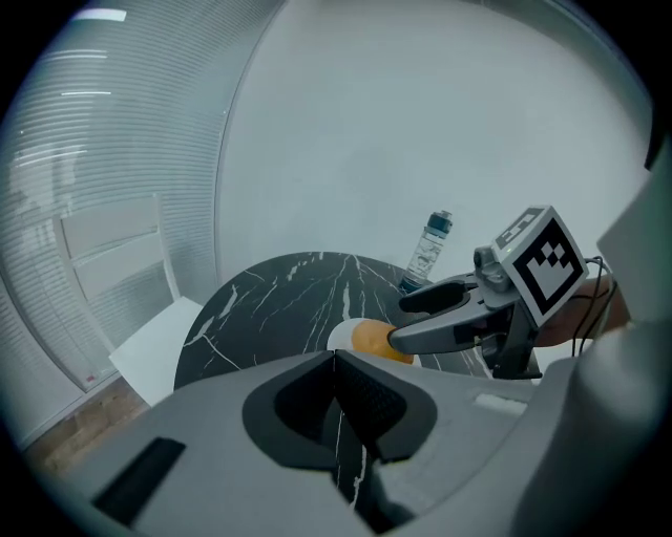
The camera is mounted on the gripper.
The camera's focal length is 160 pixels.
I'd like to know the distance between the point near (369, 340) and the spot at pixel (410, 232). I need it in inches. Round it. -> 23 inches
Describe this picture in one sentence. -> A wide-angle view from a gripper shows a round dark table with a clear bottle and an orange, rounded item on a white plate, while another gripper with a black-and-white marker reaches in from the right and a white chair stands by the blinds on the left.
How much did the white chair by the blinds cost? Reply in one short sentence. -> I can't tell the chair's price from the photo.
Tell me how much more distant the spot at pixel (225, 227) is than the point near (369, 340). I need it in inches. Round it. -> 26 inches
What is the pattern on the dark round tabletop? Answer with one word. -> Marbled
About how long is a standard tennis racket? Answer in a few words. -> About 69 centimetres (27 inches)
